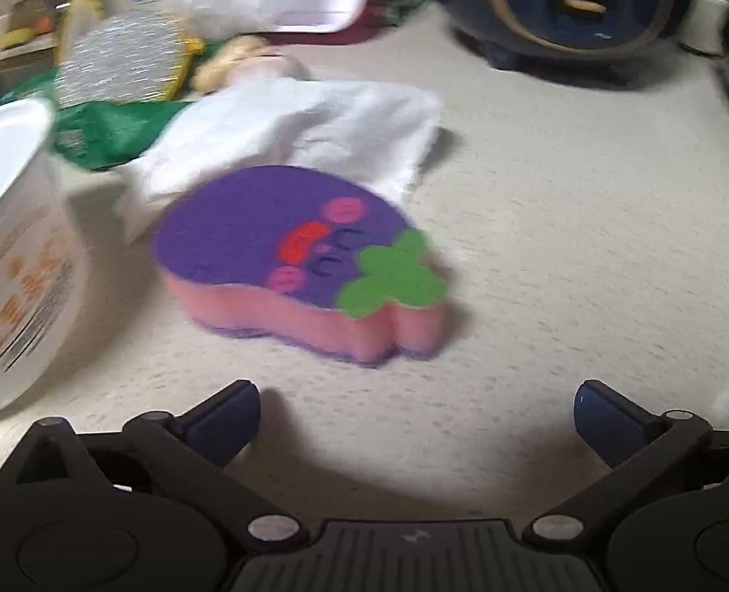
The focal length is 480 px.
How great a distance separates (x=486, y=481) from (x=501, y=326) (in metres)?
0.06

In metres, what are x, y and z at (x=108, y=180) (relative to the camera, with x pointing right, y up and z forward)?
(-0.160, 0.068, 0.263)

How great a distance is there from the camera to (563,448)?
0.462 feet

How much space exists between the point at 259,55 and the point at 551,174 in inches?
8.42

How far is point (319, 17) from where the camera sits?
1.182ft

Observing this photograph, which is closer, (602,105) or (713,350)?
(713,350)

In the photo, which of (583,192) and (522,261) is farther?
(583,192)

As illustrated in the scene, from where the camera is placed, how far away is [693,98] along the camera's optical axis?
0.948 ft

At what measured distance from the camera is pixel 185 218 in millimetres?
177

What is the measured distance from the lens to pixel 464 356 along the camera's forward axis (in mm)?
167

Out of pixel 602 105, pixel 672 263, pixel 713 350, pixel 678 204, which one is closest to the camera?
pixel 713 350

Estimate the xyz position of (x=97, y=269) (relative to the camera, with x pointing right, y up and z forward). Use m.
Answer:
(-0.132, 0.011, 0.213)

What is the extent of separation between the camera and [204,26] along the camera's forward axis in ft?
1.07

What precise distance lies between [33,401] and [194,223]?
106 millimetres

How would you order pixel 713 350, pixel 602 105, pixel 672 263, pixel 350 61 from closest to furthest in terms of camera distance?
pixel 713 350, pixel 672 263, pixel 602 105, pixel 350 61

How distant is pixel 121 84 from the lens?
0.983 ft

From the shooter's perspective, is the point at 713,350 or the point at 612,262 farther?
the point at 612,262

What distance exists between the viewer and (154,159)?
0.724ft

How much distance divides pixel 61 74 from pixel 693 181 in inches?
17.79

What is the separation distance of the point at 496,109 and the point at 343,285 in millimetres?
192

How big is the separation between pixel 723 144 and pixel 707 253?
128mm

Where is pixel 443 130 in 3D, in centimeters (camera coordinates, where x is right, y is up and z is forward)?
(4.4, 9.5, 26.4)

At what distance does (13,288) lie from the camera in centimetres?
13.8
